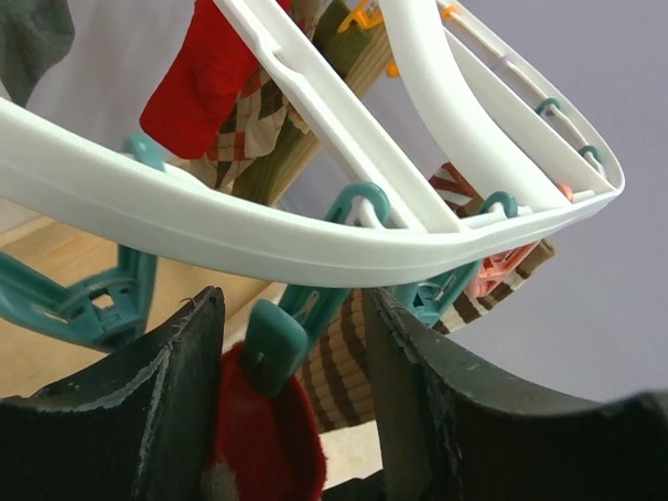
What is the remaining forward travel for the fingers to reach the red sock at [193, 100]? (Unit: centimeters) Number only. Answer: 32.7
What is the remaining forward travel for the fingers to reach the orange clip at [358, 14]? (Unit: centimeters) Number only. Answer: 34.3
depth from camera for the teal clip at [287, 327]
(Unit: centimeters) Number only. Answer: 11.7
Which way is the red sock at [193, 100] from the gripper, left or right? Answer: left
side-to-side offset of the orange clip at [358, 14] from fingertips
(Unit: centimeters) Number only. Use signs: + is right. Answer: 5.8
